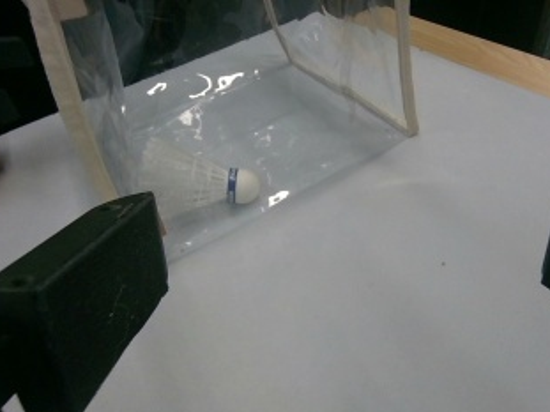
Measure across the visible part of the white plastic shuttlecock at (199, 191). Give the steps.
Real size: about 6.8 cm
Edges: (139, 170), (233, 203)
Apparent size = sqrt((233 - 139)^2 + (203 - 170)^2) = 100 px
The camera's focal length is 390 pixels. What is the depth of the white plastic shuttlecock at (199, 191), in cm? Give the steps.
Depth = focal length * real size / apparent size = 390 * 6.8 / 100 = 26.5 cm
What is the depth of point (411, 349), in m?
0.21
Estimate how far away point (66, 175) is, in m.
0.36
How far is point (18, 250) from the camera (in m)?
0.30
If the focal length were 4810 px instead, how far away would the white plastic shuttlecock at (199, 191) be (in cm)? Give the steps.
Depth = focal length * real size / apparent size = 4810 * 6.8 / 100 = 327.1 cm
